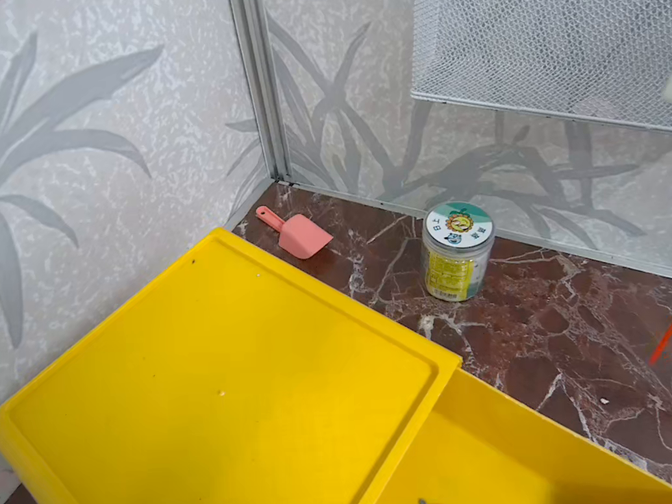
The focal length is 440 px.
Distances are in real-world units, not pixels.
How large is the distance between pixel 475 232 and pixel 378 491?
369 mm

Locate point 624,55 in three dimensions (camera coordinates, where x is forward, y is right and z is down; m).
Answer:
(0.493, 0.313, -0.198)

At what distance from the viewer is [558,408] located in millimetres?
451

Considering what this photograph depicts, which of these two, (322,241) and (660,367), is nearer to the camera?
(660,367)

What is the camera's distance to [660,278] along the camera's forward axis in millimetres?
558

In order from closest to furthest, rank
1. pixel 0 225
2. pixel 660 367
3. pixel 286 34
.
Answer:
1. pixel 0 225
2. pixel 660 367
3. pixel 286 34

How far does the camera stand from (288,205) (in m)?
0.71

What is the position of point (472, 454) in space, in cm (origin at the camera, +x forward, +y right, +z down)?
(27.3, 8.7, 12.2)

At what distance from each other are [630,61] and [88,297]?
2.185 feet

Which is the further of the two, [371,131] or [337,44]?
[371,131]

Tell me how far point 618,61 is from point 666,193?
0.610 feet

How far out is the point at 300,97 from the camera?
720 millimetres

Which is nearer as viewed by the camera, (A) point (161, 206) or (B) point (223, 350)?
(B) point (223, 350)

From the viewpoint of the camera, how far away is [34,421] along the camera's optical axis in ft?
0.77

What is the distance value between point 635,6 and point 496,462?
1.496 ft

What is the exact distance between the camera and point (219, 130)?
67.8 centimetres

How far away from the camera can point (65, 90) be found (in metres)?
0.45

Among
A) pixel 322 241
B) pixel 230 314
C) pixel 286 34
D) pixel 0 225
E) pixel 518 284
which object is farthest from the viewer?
pixel 286 34

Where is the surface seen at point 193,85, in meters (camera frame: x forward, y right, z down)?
(0.612, -0.197, -0.212)

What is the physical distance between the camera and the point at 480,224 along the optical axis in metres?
0.52

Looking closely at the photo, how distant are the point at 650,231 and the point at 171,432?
0.66 metres

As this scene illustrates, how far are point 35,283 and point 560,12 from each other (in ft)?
2.06

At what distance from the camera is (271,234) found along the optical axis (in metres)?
0.67
